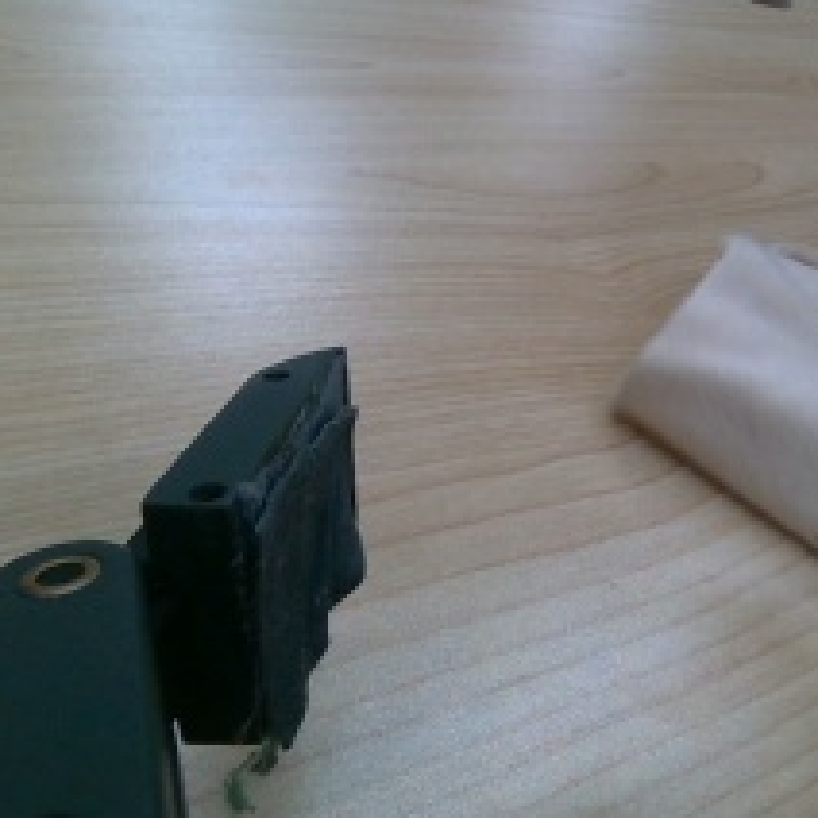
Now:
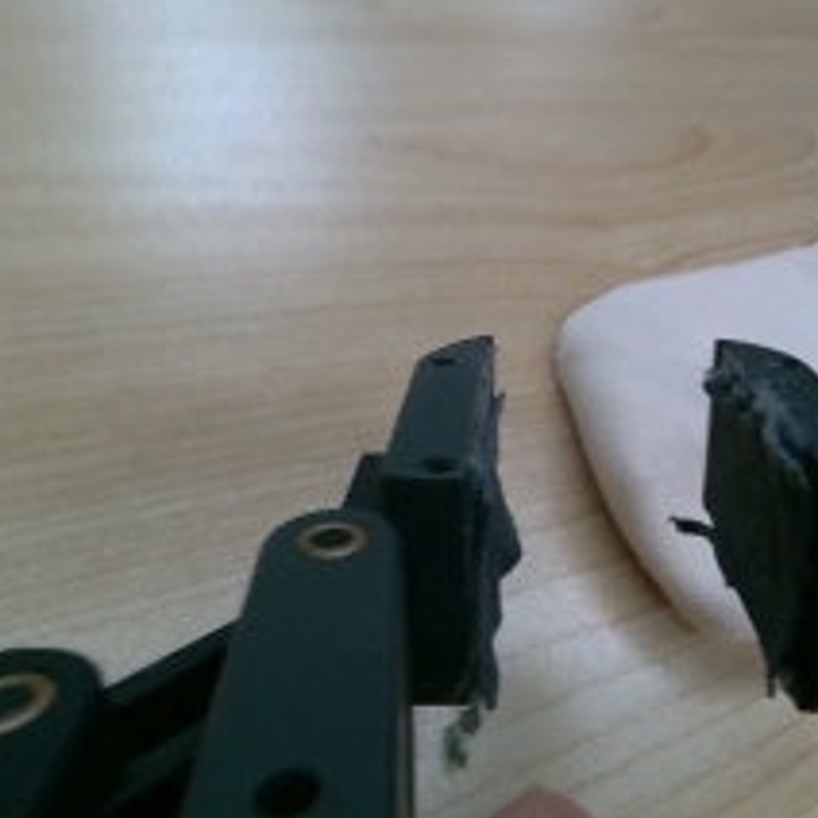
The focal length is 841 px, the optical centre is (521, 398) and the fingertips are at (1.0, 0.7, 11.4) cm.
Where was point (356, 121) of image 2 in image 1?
[335, 153]
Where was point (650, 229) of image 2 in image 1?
[606, 241]
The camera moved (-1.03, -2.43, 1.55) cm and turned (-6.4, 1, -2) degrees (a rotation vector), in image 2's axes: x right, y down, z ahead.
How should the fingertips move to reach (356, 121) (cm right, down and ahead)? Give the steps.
Match in image 1: (335, 153)
Lens distortion: small
Without the rotation = (335, 153) rotated by (6.4, -1, 2) degrees = (322, 39)
Shift in y = 39 − 121 = -82 px
Pixels from centre = 39 − 398 = -359 px
Depth = (focal length × move down − pixels from centre × move ahead) / shift = (841 × (-2.43) − (-359) × 1.55) / (-82) = (-2043.63 − (-556.45)) / (-82) = -1487.18 / (-82) = 18.1 cm
Right of the camera = (x − centre x) × depth / focal length = (356 − 521) × 18.1 / 841 = -3.6 cm
Down from the camera = (y − centre y) × depth / focal length = (121 − 398) × 18.1 / 841 = -6.0 cm
Offset = (right, down, depth) − fingertips = (-3.6, -6.0, 18.1) − (1.0, 0.7, 11.4) = (-4.6, -6.7, 6.7) cm
Would the fingertips close on that exact spot? no
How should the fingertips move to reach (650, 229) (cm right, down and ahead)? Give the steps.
Match in image 1: (606, 241)
Lens distortion: small
Without the rotation = (606, 241) rotated by (6.4, -1, 2) degrees = (601, 145)
Shift in y = 145 − 229 = -84 px
Pixels from centre = 145 − 398 = -253 px
Depth = (focal length × move down − pixels from centre × move ahead) / shift = (841 × (-2.43) − (-253) × 1.55) / (-84) = (-2043.63 − (-392.15)) / (-84) = -1651.48 / (-84) = 19.7 cm
Right of the camera = (x − centre x) × depth / focal length = (650 − 521) × 19.7 / 841 = 3.0 cm
Down from the camera = (y − centre y) × depth / focal length = (229 − 398) × 19.7 / 841 = -4.0 cm
Offset = (right, down, depth) − fingertips = (3.0, -4.0, 19.7) − (1.0, 0.7, 11.4) = (2.0, -4.7, 8.3) cm
Would the fingertips close on that exact spot? no
